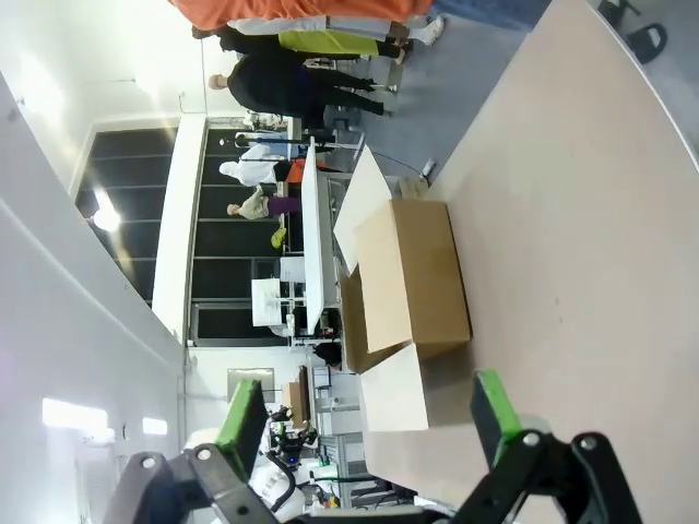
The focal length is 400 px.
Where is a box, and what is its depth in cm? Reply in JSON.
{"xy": [413, 297], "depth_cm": 59.0}
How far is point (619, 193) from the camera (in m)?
0.316
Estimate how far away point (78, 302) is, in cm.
267.1
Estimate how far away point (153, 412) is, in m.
4.218
